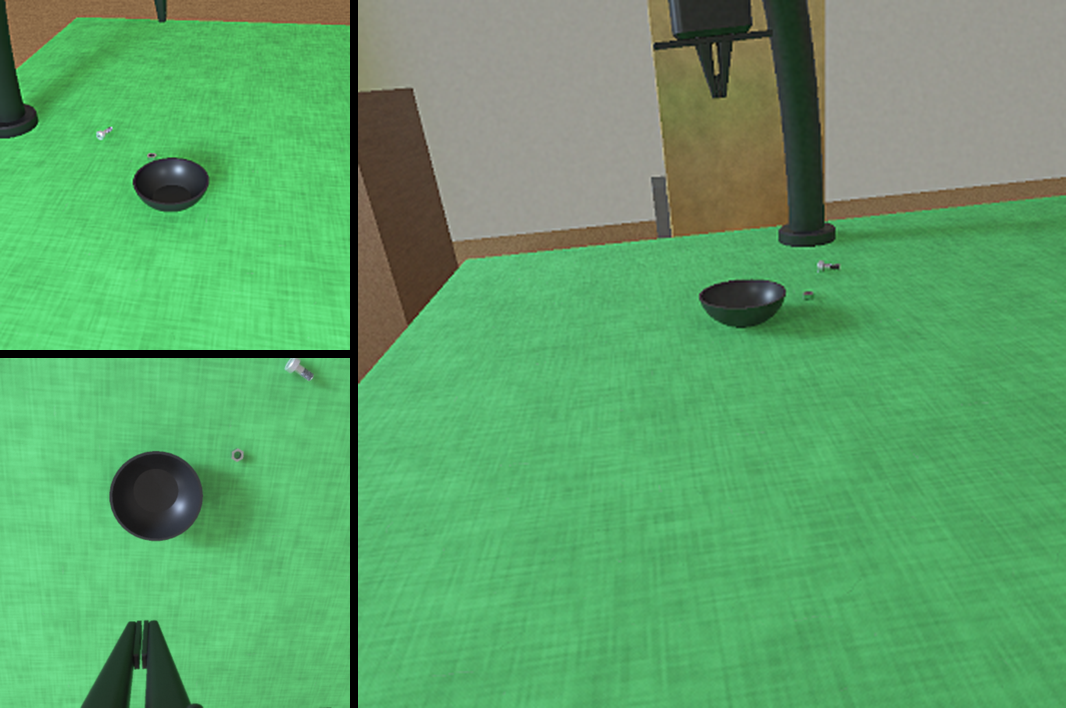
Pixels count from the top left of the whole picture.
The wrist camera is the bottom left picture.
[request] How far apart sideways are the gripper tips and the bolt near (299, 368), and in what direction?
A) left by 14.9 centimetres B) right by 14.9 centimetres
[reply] B
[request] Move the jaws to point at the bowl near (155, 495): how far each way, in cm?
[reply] right by 0.3 centimetres, up by 0.4 centimetres
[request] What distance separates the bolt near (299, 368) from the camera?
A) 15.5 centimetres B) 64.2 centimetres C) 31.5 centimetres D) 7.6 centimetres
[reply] C
